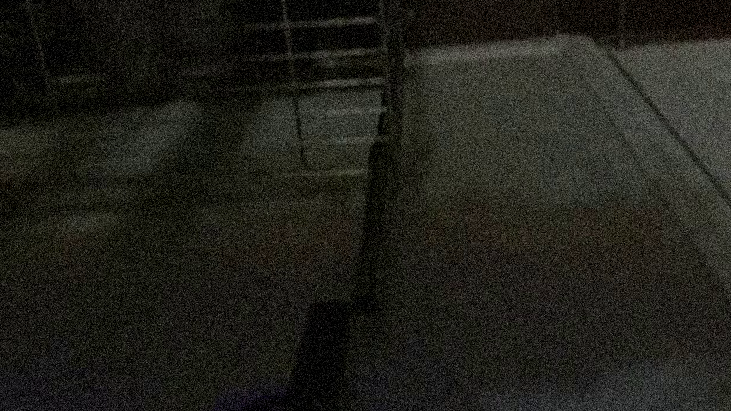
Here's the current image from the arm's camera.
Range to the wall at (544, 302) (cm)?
Approx. 65.7 centimetres
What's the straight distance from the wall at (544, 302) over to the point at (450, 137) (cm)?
Approx. 39.5 centimetres
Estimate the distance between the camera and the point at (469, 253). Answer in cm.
Approx. 74.2 centimetres
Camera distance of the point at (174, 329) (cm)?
Approx. 67.4 centimetres
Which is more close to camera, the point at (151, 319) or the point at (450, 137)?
The point at (151, 319)
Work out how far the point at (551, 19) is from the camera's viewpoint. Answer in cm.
Approx. 140.4 centimetres
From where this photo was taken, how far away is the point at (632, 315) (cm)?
Approx. 62.7 centimetres
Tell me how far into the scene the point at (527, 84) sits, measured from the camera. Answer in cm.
Approx. 118.1 centimetres
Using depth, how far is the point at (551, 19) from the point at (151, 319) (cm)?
Approx. 94.1 centimetres
